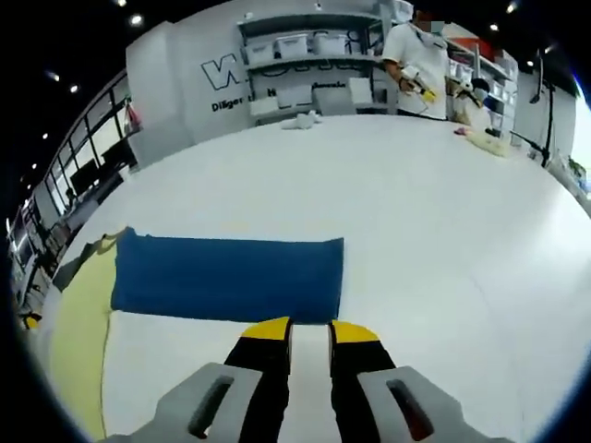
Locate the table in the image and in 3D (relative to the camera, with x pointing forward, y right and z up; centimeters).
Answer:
[443, 240], at (18.8, 15.9, -1.1)

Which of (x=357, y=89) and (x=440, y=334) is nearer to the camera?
(x=440, y=334)

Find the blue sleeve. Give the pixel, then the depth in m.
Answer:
[226,279], 0.183 m

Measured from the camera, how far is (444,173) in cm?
31.1

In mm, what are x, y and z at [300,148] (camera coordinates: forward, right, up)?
(464, -17, 211)

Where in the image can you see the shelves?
[314, 57]

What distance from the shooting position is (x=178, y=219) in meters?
0.29

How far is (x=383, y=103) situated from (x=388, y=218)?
6.725 feet

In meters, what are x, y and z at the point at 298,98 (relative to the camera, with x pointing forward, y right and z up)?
(1.773, -0.093, 1.452)

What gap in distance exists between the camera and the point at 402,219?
223 mm

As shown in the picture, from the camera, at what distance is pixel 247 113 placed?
2.08 metres

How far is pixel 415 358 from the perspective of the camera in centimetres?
10.7

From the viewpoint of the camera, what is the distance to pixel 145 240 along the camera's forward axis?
24.5 cm

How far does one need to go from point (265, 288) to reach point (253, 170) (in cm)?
29.8

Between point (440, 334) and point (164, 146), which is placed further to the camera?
point (164, 146)

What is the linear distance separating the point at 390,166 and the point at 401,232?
0.617 feet

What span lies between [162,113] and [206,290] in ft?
8.97

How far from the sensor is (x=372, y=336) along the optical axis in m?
0.08

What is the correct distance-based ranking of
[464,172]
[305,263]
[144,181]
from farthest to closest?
[144,181] > [464,172] > [305,263]

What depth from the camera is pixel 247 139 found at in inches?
25.16
